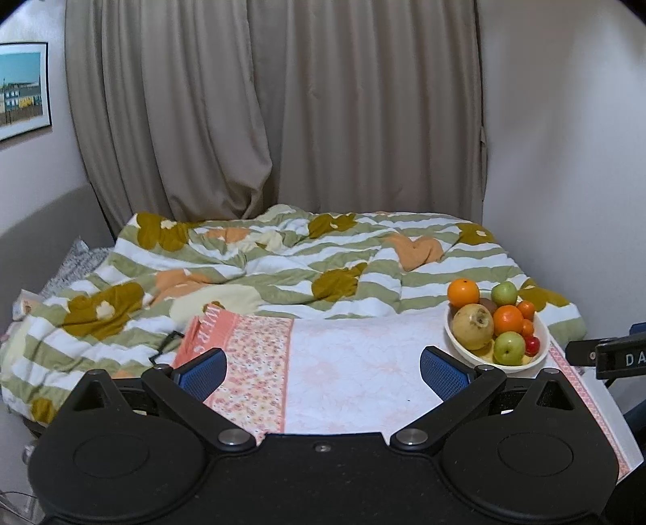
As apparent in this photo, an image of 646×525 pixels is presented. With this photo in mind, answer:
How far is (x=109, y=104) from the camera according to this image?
105.2cm

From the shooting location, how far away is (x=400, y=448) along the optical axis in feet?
0.193

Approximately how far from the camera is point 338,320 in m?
0.576

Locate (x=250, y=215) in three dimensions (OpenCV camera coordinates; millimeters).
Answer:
(-370, -336, 1492)

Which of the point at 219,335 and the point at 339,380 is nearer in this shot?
the point at 339,380

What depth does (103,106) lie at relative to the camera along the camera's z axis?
1.063m

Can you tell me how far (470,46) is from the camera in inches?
39.79

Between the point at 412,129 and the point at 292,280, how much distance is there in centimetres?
100.8

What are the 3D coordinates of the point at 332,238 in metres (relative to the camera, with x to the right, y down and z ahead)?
(0.040, -0.180, 1.246)

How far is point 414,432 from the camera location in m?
0.063

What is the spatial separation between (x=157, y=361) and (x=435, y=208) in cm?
155.2

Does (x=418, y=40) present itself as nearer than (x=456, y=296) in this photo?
No

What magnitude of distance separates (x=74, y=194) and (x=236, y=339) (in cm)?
139.3

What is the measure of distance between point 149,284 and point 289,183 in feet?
2.844

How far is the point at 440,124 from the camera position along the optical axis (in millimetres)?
1326

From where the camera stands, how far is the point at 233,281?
3.371 feet

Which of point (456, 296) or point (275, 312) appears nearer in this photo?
point (456, 296)

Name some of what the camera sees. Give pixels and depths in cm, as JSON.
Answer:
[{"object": "bowl", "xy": [541, 353], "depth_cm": 38.5}, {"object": "cloth", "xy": [343, 364], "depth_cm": 45.5}]
